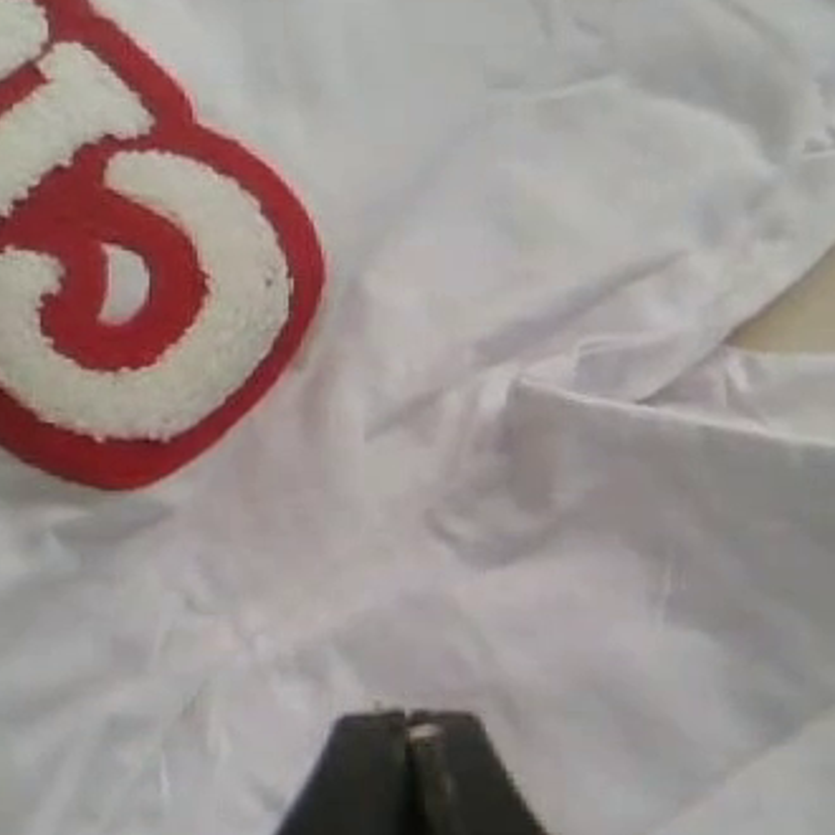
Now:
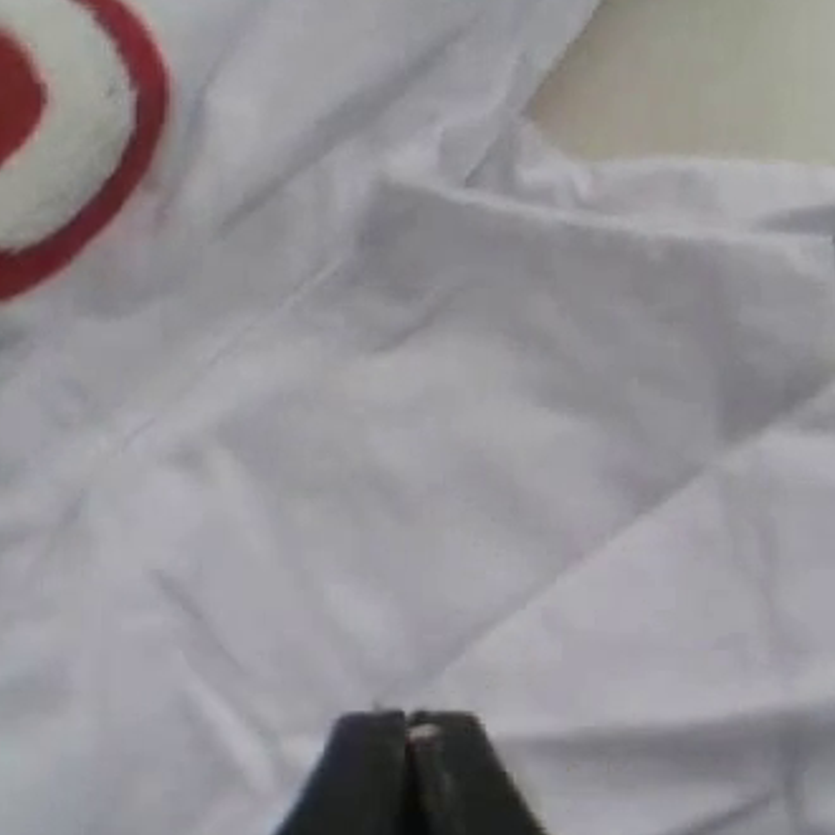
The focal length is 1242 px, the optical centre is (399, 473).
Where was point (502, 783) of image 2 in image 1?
on the gripper
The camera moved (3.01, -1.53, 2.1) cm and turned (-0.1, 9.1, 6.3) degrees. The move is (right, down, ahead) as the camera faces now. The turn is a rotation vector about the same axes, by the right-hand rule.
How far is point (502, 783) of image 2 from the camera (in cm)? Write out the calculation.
Match in image 1: it moves with the camera, so can't triangulate
Depth by eye ≈ 10.1 cm
